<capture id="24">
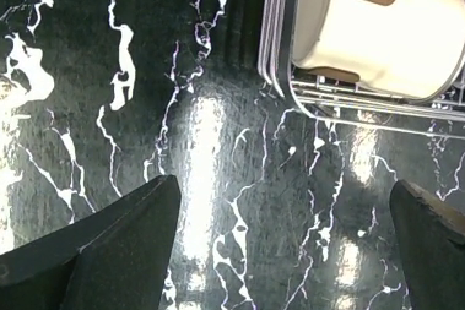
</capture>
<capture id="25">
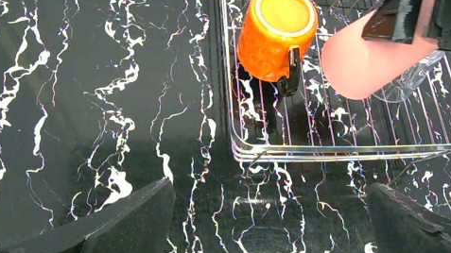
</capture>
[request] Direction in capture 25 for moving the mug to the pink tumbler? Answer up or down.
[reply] Down
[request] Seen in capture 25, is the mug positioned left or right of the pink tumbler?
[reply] Left
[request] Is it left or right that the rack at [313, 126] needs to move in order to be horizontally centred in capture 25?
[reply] Left
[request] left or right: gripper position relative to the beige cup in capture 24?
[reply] Left
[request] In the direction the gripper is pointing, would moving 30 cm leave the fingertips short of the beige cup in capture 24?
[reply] No
